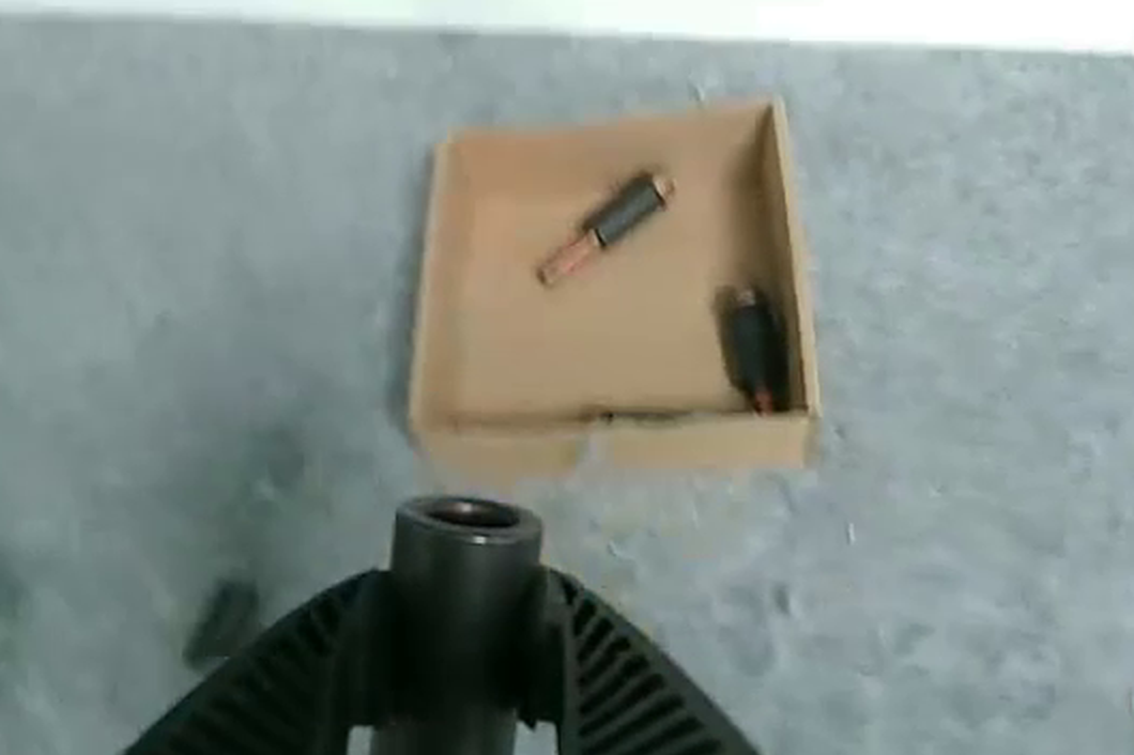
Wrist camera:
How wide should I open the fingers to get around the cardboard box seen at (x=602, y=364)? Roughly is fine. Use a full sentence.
The width of the cardboard box seen at (x=602, y=364) is 150 millimeters.

